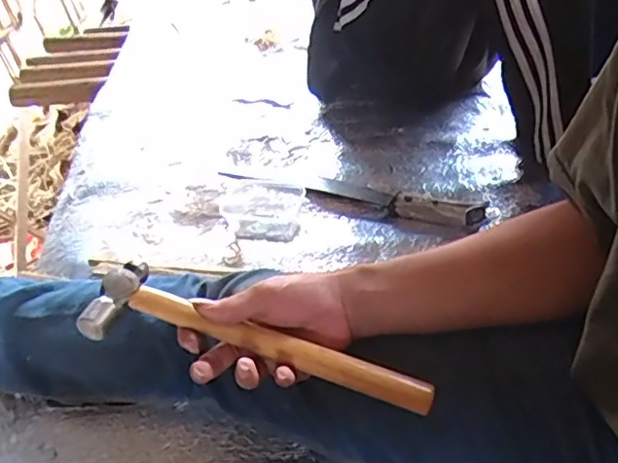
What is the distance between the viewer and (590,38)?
27.60 inches

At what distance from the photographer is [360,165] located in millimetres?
908

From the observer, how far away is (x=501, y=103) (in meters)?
1.004

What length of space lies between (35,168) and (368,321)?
1502 millimetres

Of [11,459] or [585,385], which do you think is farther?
[11,459]

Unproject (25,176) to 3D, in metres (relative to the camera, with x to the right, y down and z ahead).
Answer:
(-0.784, -0.152, 1.662)

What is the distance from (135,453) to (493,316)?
36.9cm

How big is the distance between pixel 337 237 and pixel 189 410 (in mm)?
301

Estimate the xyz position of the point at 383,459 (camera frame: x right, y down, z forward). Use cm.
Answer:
(6.1, 18.5, 48.5)

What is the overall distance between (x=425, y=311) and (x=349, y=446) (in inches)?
5.13

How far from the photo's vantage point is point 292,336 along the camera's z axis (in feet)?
1.504

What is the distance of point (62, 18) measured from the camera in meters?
2.395

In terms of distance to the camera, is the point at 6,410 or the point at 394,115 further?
the point at 394,115

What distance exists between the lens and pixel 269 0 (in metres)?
1.440

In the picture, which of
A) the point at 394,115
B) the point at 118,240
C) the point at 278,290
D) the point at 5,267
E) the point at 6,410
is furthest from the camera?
the point at 5,267

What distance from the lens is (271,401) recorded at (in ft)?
1.721

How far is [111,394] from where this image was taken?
62.2cm

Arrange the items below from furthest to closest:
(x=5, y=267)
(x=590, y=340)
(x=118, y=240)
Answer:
(x=5, y=267) → (x=118, y=240) → (x=590, y=340)

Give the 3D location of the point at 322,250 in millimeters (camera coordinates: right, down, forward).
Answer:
(18, 25, 788)

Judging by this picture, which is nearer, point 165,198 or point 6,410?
point 6,410

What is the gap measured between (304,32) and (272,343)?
2.947 ft

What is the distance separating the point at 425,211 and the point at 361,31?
312 mm

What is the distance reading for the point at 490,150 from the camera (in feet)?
2.991
